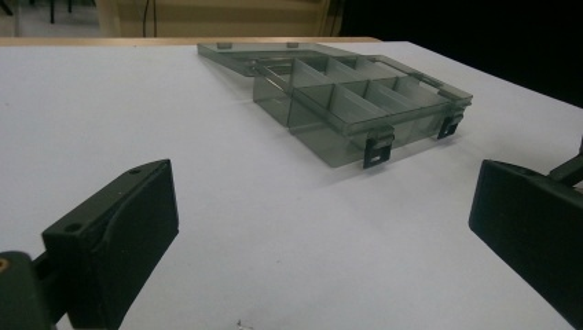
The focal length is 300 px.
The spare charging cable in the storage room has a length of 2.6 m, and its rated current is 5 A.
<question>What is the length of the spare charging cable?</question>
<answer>2.6 m</answer>
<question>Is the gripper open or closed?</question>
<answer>The gripper is open, with its two jaws spread apart.</answer>
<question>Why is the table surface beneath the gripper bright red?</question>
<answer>The table surface is not bright red; it is white.</answer>
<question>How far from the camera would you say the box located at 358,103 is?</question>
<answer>25.3 cm</answer>
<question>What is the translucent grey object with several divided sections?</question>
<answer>It is a plastic compartment box.</answer>
